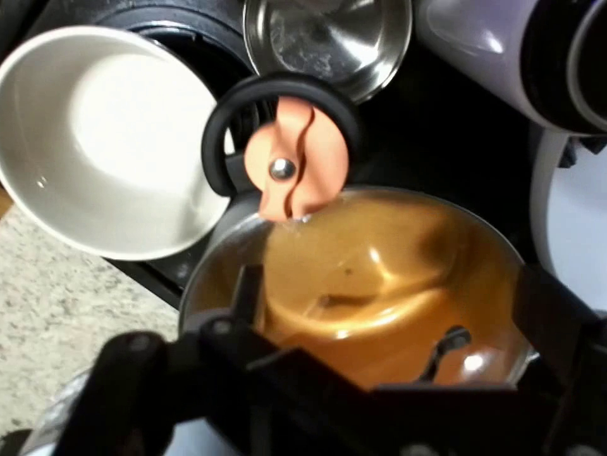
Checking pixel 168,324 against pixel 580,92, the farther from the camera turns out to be pixel 168,324.
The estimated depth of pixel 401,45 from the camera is 32 cm.
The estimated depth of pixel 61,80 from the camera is 32 cm.
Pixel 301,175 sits 24 cm from the camera.
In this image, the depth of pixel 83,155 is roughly 36 cm.
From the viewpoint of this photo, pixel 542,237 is 28 cm away.
